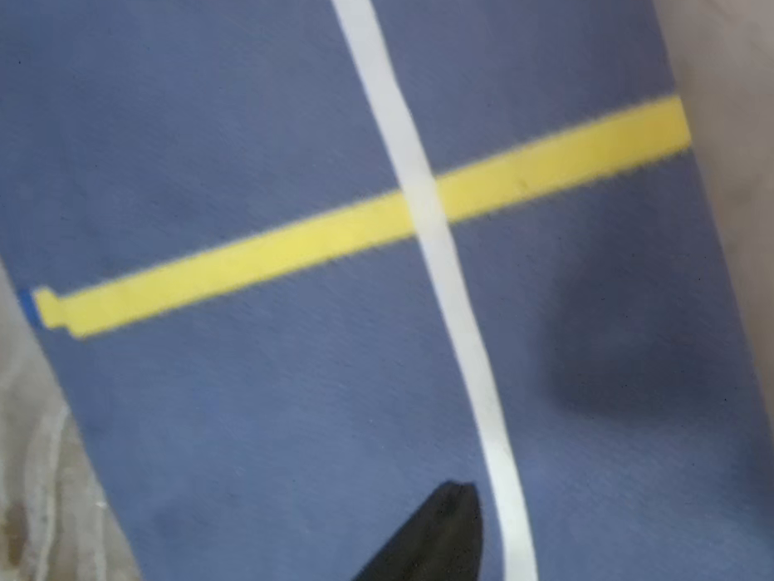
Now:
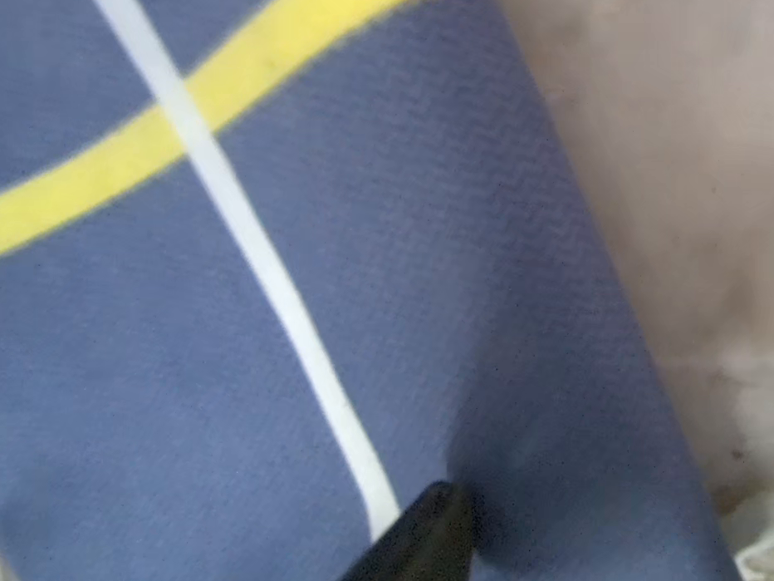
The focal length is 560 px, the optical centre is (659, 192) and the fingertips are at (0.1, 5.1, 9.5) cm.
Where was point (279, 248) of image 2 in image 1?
[480, 317]
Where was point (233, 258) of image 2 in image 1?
[432, 320]
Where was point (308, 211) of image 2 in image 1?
[518, 294]
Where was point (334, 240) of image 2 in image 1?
[535, 319]
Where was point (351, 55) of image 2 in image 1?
[595, 190]
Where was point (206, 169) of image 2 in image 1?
[429, 248]
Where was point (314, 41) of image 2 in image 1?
[566, 175]
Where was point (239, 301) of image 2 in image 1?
[427, 354]
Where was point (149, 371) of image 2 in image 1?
[327, 404]
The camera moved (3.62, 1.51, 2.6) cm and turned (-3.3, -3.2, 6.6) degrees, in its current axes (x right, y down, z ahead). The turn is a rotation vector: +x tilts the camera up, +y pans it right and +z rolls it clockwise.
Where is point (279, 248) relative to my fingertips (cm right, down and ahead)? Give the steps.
Same point in image 1: (480, 317)
Lens distortion: small
With the camera's turn undone = (480, 317) rotated by (3.3, 3.2, -6.6) degrees = (529, 299)
Disparity in x = 529 - 279 = 250 px
Pixels from centre = 529 - 659 = -130 px
Depth = (focal length × move right - pixels from centre × move ahead) / disparity = (560 × 3.62 - (-130) × 2.6) / 250 = (2027.2 - (-338)) / 250 = 2365.2 / 250 = 9.5 cm
Right of the camera = (x - centre x) × depth / focal length = (279 - 659) × 9.5 / 560 = -6.4 cm
Down from the camera = (y - centre y) × depth / focal length = (248 - 192) × 9.5 / 560 = 0.9 cm
Offset = (right, down, depth) - fingertips = (-6.4, 0.9, 9.5) - (0.1, 5.1, 9.5) = (-6.5, -4.2, 0.0) cm
Between the fingers? no
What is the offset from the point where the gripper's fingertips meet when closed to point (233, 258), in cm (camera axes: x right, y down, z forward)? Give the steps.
Same point in image 1: (432, 320)
Lens distortion: small
With the camera's turn undone = (432, 320) rotated by (3.3, 3.2, -6.6) degrees = (484, 307)
Disparity in x = 484 - 233 = 251 px
Pixels from centre = 484 - 659 = -175 px
Depth = (focal length × move right - pixels from centre × move ahead) / disparity = (560 × 3.62 - (-175) × 2.6) / 251 = (2027.2 - (-455)) / 251 = 2482.2 / 251 = 9.9 cm
Right of the camera = (x - centre x) × depth / focal length = (233 - 659) × 9.9 / 560 = -7.5 cm
Down from the camera = (y - centre y) × depth / focal length = (258 - 192) × 9.9 / 560 = 1.2 cm
Offset = (right, down, depth) - fingertips = (-7.5, 1.2, 9.9) - (0.1, 5.1, 9.5) = (-7.6, -3.9, 0.4) cm
Between the fingers? no
